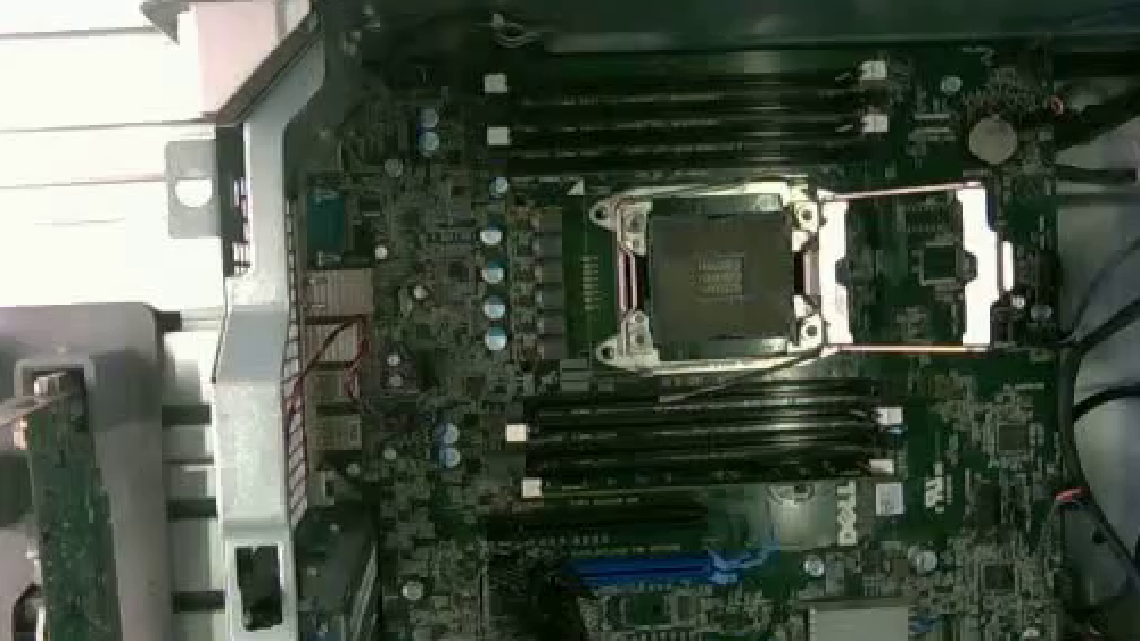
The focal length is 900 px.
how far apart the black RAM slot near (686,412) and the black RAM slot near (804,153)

114 millimeters.

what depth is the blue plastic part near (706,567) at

360 millimeters.

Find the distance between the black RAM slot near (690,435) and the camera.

361 millimeters.

